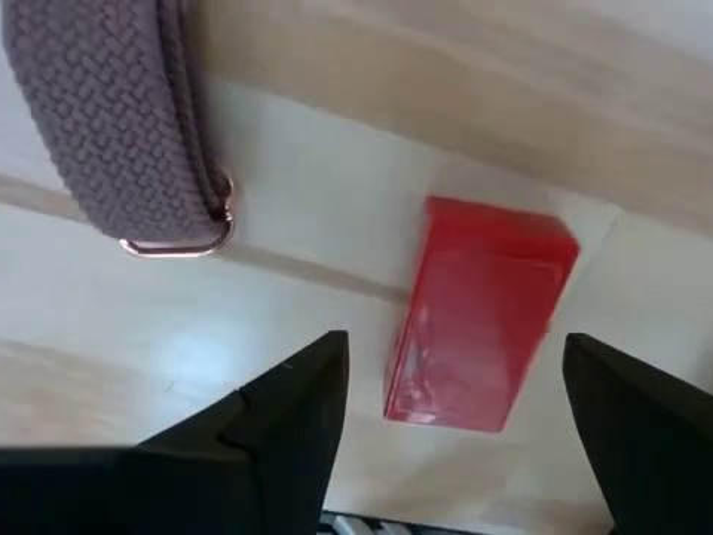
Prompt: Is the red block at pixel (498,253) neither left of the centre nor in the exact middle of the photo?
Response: yes

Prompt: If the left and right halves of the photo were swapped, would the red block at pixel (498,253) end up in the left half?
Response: yes

